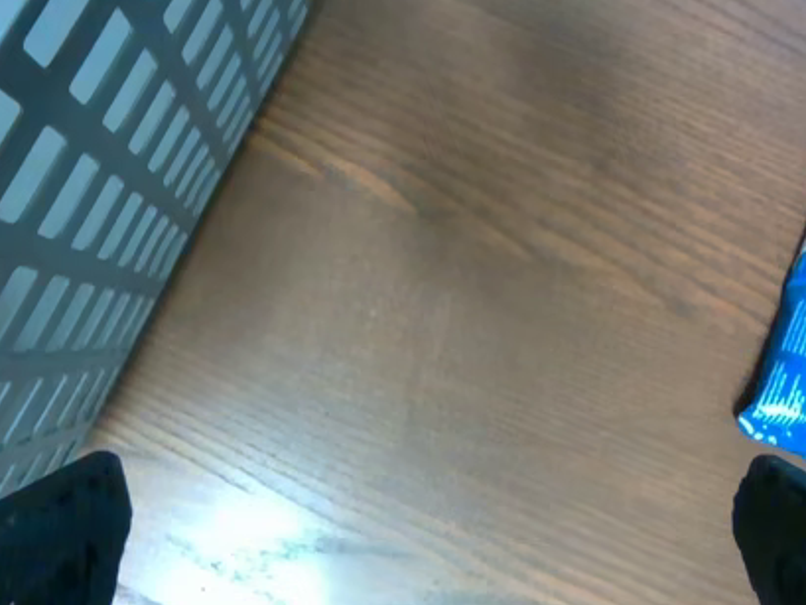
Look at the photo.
- how far forward must the claw go to be level with the blue packet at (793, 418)
- 0.217 meters.
- hmm, the blue packet... left of my hand or right?
- Right.
